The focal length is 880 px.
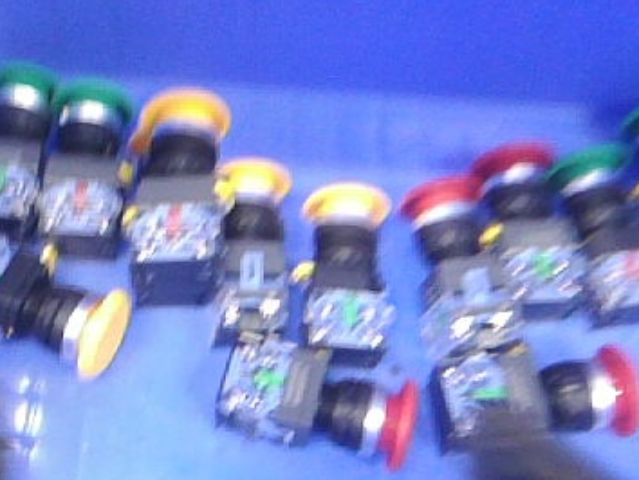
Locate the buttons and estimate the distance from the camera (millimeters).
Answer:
(334, 300), 376 millimeters

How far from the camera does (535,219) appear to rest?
16.08 inches

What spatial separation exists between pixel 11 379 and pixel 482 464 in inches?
11.53

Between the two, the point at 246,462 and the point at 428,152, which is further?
the point at 428,152

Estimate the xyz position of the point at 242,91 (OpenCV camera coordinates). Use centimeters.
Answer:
(-3.9, -7.6, 44.9)

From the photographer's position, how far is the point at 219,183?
36.6cm

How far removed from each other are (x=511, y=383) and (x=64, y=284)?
0.188 metres

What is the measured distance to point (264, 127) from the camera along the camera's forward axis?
0.444 m

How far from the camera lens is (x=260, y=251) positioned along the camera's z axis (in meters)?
0.374

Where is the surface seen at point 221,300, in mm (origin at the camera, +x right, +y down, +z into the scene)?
(-41, 25, 369)

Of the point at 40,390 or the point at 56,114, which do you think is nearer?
the point at 40,390

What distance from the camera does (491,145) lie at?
458mm

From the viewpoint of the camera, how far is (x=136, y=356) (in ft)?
1.237

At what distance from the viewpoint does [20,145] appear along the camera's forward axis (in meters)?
0.383

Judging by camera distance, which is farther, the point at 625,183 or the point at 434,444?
the point at 625,183

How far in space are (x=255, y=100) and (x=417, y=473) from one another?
0.652 feet

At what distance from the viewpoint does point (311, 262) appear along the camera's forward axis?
1.306 ft

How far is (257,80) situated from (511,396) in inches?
7.71
